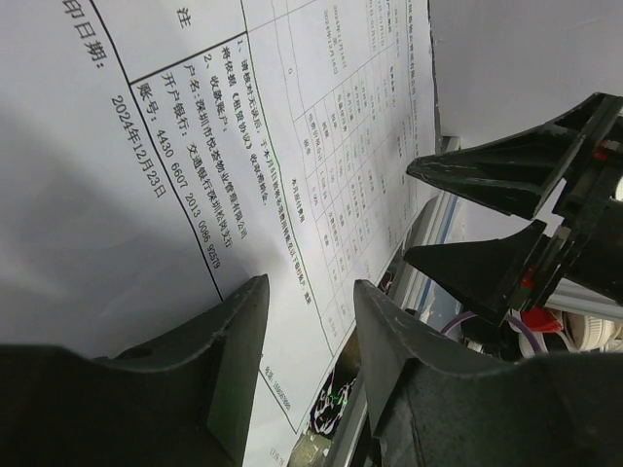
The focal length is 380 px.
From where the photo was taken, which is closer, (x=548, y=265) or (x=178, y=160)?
(x=178, y=160)

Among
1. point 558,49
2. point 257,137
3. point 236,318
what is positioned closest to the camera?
point 236,318

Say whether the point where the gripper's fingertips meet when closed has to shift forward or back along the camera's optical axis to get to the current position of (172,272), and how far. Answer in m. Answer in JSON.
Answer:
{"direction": "back", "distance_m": 0.036}

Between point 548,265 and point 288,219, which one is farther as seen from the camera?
point 548,265

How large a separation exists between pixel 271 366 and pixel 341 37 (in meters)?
0.15

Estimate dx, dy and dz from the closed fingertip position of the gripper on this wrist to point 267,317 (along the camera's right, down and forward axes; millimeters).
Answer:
(-16, 12, 0)

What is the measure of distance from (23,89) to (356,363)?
0.24 m

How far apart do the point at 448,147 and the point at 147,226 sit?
402mm

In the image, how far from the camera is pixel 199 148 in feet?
0.37

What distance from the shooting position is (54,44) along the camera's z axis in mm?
77

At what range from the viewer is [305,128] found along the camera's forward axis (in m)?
0.16

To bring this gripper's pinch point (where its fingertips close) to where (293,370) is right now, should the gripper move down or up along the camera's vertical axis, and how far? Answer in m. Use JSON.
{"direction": "down", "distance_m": 0.047}

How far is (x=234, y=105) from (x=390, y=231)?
17.8cm

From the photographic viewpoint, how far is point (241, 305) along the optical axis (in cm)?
10.6

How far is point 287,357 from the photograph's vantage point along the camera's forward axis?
0.18m

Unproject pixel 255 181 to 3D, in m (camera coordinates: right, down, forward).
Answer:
(-0.021, -0.020, 0.139)

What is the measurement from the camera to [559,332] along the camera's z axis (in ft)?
2.04

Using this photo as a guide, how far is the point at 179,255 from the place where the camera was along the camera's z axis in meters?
0.11

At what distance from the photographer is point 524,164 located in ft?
0.69

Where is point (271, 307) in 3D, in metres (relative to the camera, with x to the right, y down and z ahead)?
(-0.018, 0.030, 0.161)

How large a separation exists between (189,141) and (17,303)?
5.9cm

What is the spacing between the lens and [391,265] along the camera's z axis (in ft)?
0.96

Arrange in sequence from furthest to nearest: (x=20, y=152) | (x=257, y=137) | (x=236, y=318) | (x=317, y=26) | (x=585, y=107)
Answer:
(x=585, y=107)
(x=317, y=26)
(x=257, y=137)
(x=236, y=318)
(x=20, y=152)

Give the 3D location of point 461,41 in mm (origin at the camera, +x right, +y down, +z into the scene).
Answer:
(135, -177, 340)

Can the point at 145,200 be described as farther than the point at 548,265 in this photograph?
No

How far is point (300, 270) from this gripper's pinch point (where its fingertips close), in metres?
0.03

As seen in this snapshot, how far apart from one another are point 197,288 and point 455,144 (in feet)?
1.29
